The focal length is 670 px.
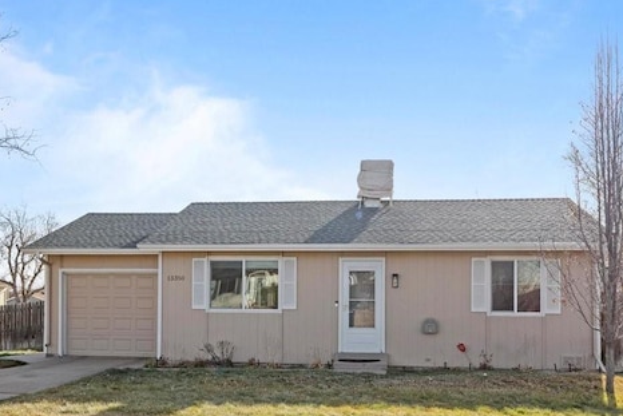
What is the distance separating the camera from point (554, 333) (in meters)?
14.3

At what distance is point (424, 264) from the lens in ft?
48.3

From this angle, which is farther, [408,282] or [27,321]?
[27,321]

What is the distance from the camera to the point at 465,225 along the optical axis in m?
15.3

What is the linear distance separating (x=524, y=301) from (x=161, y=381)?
7.75 metres

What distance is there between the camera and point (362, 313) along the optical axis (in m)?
14.9

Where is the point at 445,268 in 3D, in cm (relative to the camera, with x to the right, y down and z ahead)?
(293, 132, 1466)

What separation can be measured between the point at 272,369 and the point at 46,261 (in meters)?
6.80

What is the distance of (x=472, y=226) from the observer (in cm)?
1520

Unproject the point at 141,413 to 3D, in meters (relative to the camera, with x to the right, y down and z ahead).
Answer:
(-2.32, 2.80, 9.05)

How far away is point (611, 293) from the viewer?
1082cm

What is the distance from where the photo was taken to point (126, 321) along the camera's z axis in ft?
54.6

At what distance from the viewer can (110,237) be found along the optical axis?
1702 centimetres

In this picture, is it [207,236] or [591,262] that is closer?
[591,262]

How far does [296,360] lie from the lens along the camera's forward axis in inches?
585

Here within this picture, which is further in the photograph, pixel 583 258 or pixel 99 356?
pixel 99 356

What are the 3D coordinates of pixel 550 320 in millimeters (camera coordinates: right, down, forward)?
(5088, 2398, 14285)

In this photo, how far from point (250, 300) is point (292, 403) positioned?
5434 millimetres

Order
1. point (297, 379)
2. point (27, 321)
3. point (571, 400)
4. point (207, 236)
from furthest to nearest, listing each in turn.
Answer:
1. point (27, 321)
2. point (207, 236)
3. point (297, 379)
4. point (571, 400)

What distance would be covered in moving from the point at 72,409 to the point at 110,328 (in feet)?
24.9

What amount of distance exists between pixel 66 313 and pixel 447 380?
977cm

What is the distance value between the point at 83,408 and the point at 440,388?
5.79 metres

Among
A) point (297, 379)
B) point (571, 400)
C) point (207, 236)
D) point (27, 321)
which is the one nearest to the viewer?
point (571, 400)
